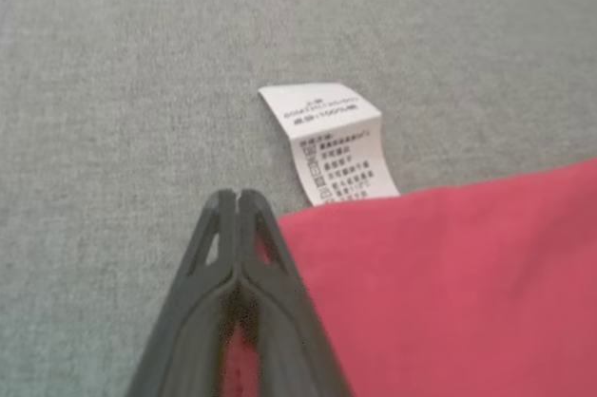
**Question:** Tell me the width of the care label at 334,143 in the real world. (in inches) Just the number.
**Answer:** 1.0

